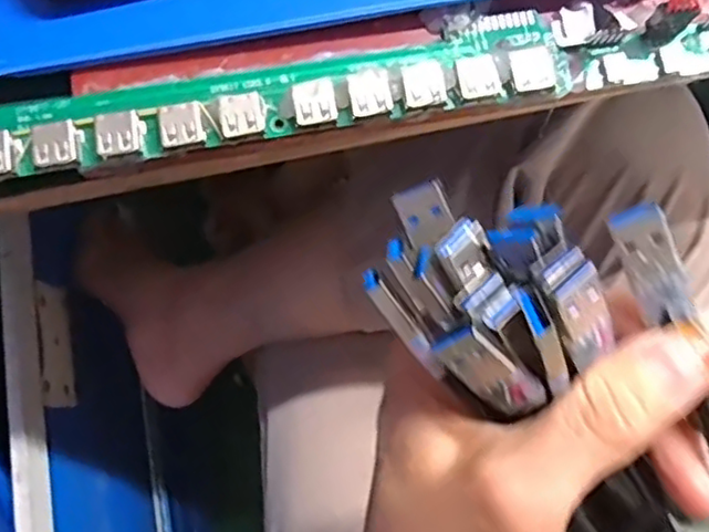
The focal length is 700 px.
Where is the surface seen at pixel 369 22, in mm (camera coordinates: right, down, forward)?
(6, -84, 236)

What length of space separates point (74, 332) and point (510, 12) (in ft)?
1.483

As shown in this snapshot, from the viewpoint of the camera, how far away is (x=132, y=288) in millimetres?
530

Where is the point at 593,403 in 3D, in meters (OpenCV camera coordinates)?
(0.053, 0.030, 0.154)

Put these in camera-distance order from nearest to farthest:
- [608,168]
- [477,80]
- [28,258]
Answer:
[477,80], [608,168], [28,258]

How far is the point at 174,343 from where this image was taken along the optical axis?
52.0cm

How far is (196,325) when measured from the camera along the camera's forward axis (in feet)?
1.677

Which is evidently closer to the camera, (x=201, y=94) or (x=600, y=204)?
(x=201, y=94)

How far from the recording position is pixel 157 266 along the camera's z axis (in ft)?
1.727

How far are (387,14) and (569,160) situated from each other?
17.2 centimetres

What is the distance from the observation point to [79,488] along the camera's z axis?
1.717 feet

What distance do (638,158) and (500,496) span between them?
10.20 inches

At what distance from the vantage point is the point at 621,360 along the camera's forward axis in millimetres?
158

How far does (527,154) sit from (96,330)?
40.4 cm

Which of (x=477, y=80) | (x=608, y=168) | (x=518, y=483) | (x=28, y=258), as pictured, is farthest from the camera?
(x=28, y=258)

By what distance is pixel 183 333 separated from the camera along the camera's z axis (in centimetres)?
51.8

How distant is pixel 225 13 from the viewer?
23.3 cm

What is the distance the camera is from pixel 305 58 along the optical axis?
234 millimetres

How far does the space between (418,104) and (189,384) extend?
353mm

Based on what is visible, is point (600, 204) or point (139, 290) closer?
point (600, 204)

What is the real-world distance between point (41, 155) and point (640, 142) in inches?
11.26

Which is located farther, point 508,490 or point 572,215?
point 572,215

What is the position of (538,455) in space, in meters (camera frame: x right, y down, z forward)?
(0.040, 0.041, 0.154)
